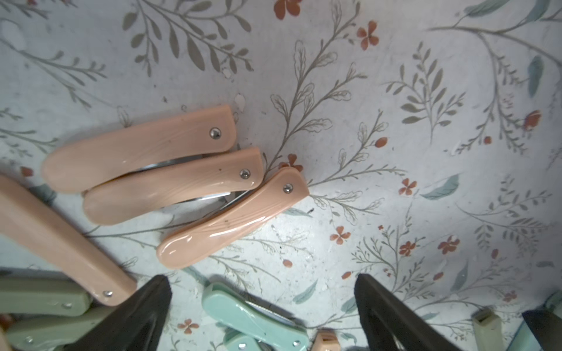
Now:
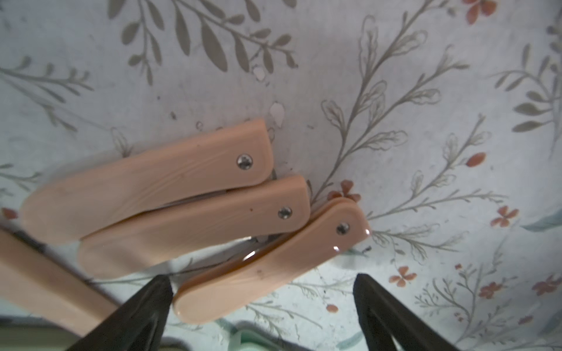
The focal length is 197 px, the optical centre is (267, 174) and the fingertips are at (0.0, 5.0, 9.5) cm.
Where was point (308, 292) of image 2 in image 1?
[267, 248]
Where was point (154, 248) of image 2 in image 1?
[145, 198]
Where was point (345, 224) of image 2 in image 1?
[289, 185]
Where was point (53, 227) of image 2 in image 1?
[69, 178]
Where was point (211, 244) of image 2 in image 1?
[190, 198]
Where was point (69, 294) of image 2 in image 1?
[73, 242]
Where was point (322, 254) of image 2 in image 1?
[274, 209]
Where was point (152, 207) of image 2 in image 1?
[146, 166]
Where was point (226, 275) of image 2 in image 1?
[200, 225]
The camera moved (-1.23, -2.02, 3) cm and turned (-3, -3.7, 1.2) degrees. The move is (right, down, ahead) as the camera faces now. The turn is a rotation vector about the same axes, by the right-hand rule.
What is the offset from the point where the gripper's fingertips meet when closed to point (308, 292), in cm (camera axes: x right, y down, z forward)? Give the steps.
Match in image 1: (267, 248)
Lens distortion: small
With the camera's turn undone = (267, 248) rotated by (3, 3.7, -1.2) degrees = (281, 236)
Disparity in y = 236 - 292 = -56 px
Pixels from centre = 236 - 174 = 62 px
Depth = (focal length * move down - pixels from centre * move ahead) / disparity = (197 * (-2.02) - 62 * 3) / (-56) = (-397.94 - 186) / (-56) = -583.94 / (-56) = 10.4 cm
Right of the camera: about 2.2 cm
Down from the camera: about 5.9 cm
Offset = (right, down, depth) - fingertips = (2.2, 5.9, 10.4) - (0.0, 5.0, 9.5) = (2.2, 0.9, 0.9) cm
Would the fingertips close on that exact spot? maybe
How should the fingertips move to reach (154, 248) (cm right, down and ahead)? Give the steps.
Match in image 1: (145, 198)
Lens distortion: small
With the camera's turn undone = (145, 198) rotated by (3, 3.7, -1.2) degrees = (163, 189)
Disparity in y = 189 - 248 = -59 px
Pixels from centre = 189 - 174 = 15 px
Depth = (focal length * move down - pixels from centre * move ahead) / disparity = (197 * (-2.02) - 15 * 3) / (-59) = (-397.94 - 45) / (-59) = -442.94 / (-59) = 7.5 cm
Right of the camera: about -4.3 cm
Down from the camera: about 2.6 cm
Offset = (right, down, depth) - fingertips = (-4.3, 2.6, 7.5) - (0.0, 5.0, 9.5) = (-4.3, -2.4, -2.0) cm
Would the fingertips close on that exact spot? no
